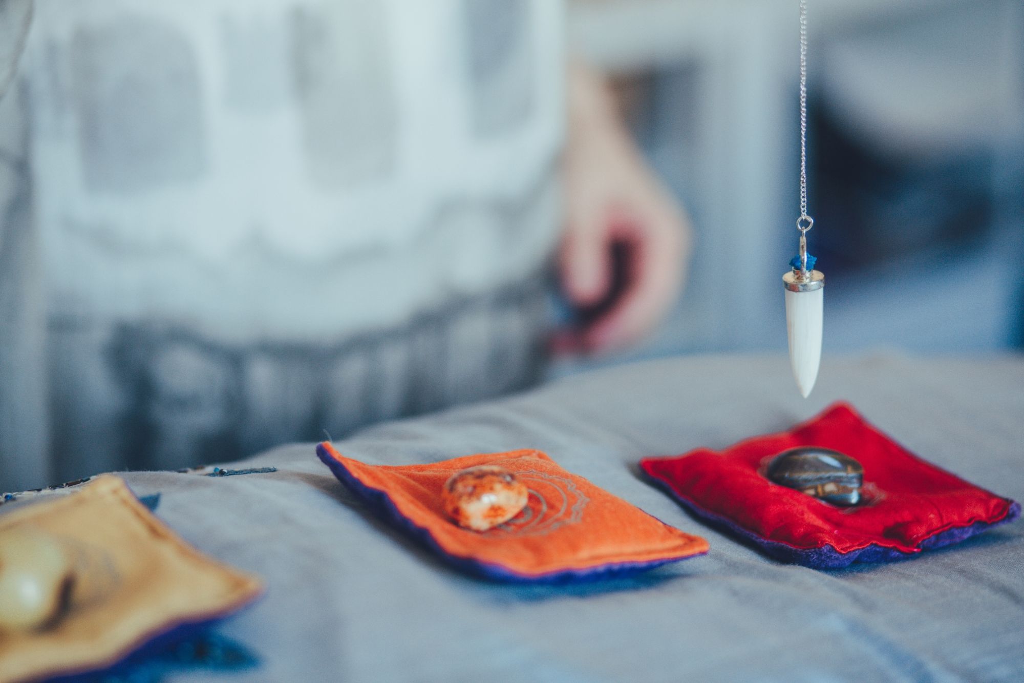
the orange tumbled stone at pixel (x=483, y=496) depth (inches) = 14.9
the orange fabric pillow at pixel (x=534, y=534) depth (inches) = 14.9
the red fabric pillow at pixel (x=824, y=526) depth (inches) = 16.5
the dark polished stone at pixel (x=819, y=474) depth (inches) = 17.4
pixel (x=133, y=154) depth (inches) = 21.5
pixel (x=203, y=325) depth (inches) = 22.7
